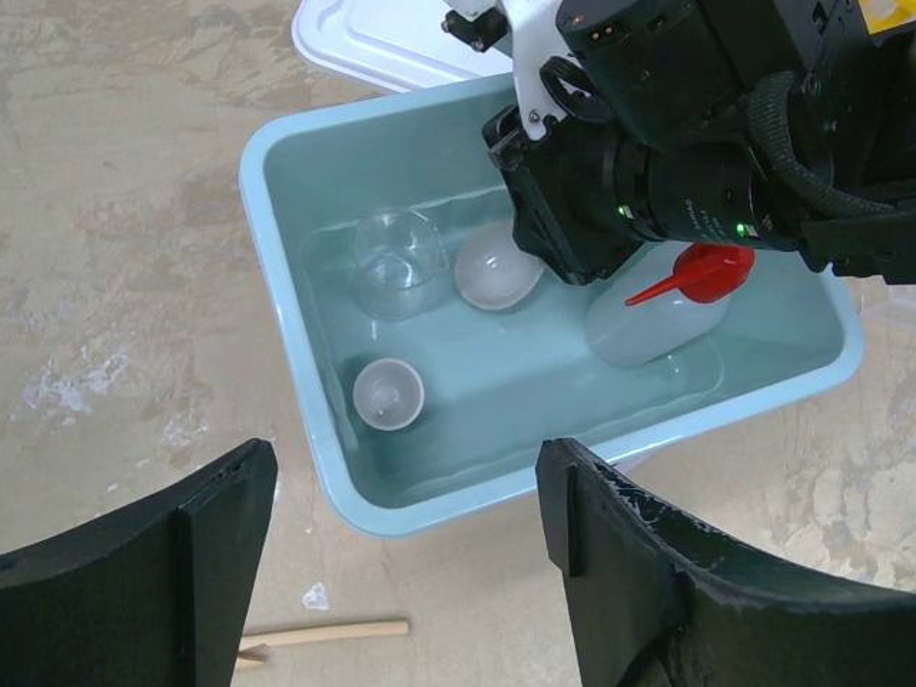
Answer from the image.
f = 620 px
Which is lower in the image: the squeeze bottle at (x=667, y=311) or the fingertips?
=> The fingertips
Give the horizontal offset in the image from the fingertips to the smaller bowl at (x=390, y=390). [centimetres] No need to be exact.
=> Left 3 centimetres
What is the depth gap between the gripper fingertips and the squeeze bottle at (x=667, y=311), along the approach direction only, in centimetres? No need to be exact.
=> 18 centimetres
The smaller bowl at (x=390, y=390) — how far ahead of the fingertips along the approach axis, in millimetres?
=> 164 millimetres
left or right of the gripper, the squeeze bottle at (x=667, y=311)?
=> Right
